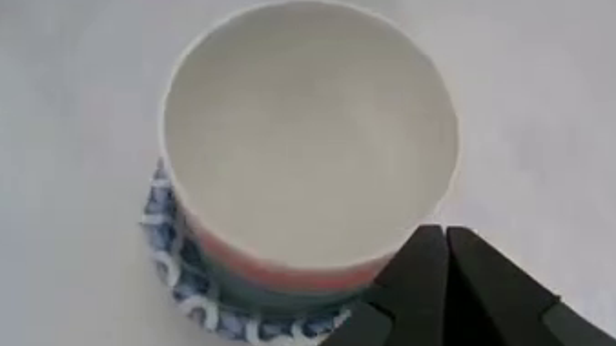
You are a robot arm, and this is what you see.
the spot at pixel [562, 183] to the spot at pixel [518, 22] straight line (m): 0.208
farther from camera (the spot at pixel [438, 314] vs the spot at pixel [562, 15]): spot at pixel [562, 15]
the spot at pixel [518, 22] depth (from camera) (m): 0.619
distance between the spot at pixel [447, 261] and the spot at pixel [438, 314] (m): 0.019
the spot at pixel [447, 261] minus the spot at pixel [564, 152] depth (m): -0.433
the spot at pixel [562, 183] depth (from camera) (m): 0.503
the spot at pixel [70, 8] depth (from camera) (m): 0.646
